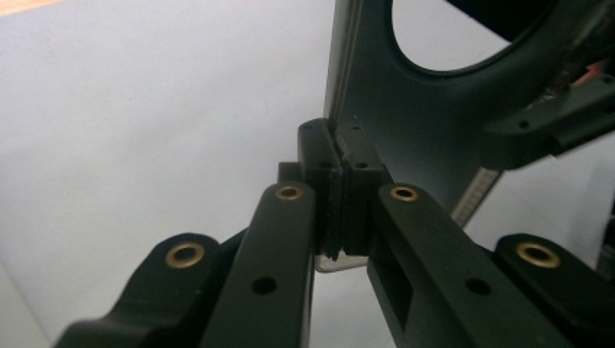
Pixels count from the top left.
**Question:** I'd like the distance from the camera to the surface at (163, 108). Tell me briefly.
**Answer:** Approximately 9.9 inches.

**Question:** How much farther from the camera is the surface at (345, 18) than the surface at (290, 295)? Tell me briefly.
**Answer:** by 1.7 inches

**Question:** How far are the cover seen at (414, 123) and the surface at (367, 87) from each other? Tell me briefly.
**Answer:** They're about 1.1 inches apart.

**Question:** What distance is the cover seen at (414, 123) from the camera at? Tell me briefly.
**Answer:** Looks like 4.8 inches.

